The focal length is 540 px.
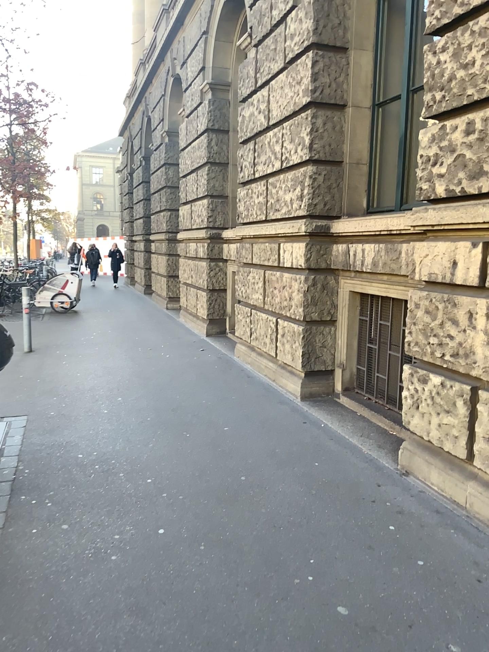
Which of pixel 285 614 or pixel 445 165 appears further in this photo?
pixel 445 165

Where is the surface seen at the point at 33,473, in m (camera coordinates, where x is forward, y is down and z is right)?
(3.56, 1.02, -1.39)

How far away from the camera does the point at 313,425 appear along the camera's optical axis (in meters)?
4.71

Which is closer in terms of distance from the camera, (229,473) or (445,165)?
(445,165)

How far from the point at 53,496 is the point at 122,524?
59cm

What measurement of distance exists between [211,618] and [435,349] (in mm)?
2056

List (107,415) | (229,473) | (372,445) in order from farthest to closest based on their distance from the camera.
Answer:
1. (107,415)
2. (372,445)
3. (229,473)

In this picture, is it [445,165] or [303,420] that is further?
[303,420]

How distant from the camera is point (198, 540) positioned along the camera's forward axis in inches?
109

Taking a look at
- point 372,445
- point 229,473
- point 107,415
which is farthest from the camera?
point 107,415

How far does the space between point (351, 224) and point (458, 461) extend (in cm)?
233

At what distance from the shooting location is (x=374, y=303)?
15.9 ft

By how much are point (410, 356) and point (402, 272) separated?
0.68 meters

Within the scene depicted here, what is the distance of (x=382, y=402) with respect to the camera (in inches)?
191

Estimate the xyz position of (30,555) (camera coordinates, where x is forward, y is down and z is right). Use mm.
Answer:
(2627, 1151, -1037)

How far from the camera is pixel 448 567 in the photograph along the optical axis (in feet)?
8.43

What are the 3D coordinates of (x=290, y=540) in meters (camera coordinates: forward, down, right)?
(2.79, 1.14, 0.24)

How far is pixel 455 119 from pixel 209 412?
10.3 feet

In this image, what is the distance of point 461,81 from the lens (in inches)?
121

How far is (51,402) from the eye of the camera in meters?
4.99

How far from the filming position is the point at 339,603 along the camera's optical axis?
7.54 feet

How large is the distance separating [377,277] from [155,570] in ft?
9.67

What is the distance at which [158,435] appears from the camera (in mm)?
4301
